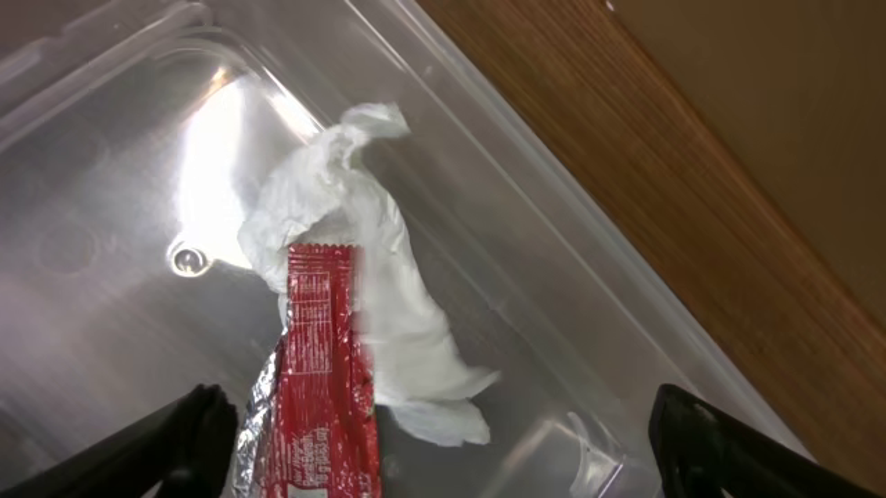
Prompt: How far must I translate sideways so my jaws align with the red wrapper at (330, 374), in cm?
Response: That's 4.1 centimetres to the left.

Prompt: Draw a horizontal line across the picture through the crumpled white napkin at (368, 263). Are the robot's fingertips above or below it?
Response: The robot's fingertips appear below the crumpled white napkin at (368, 263) in the picture.

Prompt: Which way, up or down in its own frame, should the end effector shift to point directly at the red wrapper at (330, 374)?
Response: Go down.

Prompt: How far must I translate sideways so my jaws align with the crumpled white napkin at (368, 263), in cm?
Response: That's 2.7 centimetres to the left.

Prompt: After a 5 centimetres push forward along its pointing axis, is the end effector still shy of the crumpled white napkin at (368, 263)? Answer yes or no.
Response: yes

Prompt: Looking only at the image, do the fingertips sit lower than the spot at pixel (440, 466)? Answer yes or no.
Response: No.

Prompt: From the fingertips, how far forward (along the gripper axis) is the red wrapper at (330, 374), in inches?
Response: Roughly 2.3 inches.

